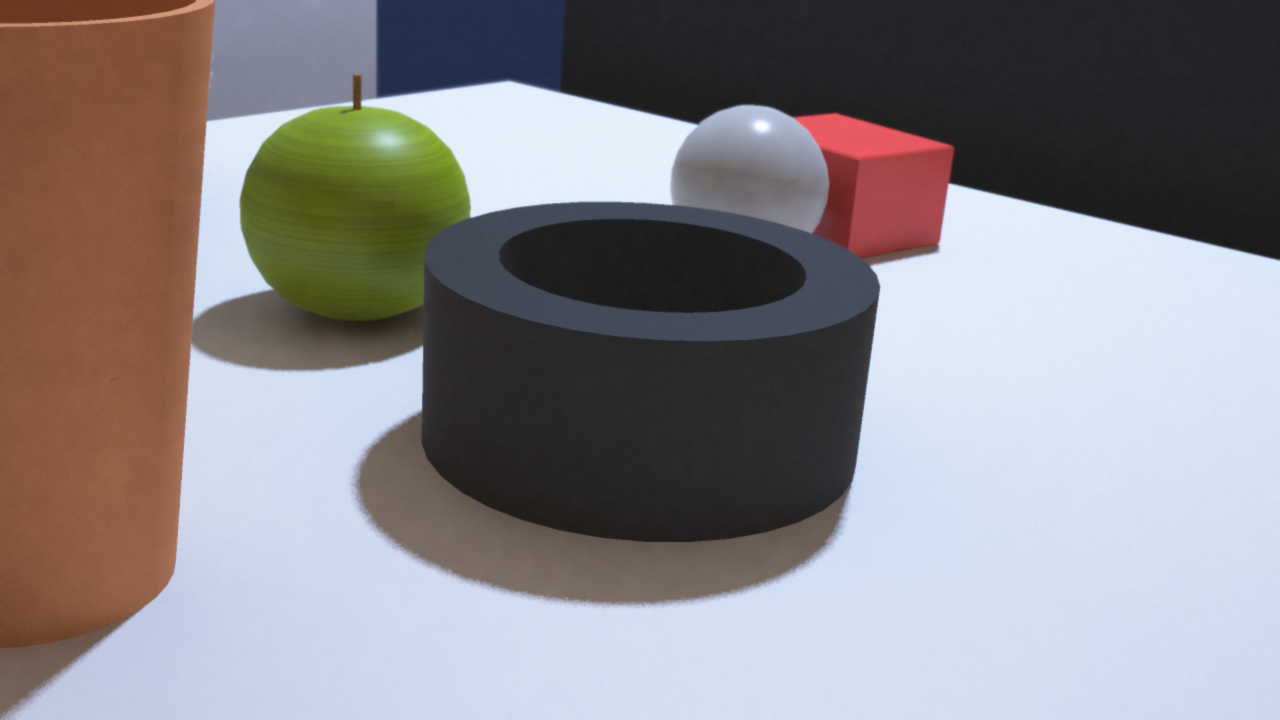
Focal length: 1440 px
Is the camera closer to the ball at (752,168) than to point (146,358)?
Nope.
For this image, determine the depth of point (310,163).
Approximately 40.4 centimetres.
I want to know how far point (705,322) is from the camera.
Approximately 31.5 centimetres.
Measure how far the ball at (752,168) and point (1259,601) are from each other.
Approximately 23.0 centimetres.
Point (107,282) or point (1269,503), which one's closer?
Point (107,282).
Which object lies further away from the lens, point (54,514) or point (1259,601)?
Point (1259,601).
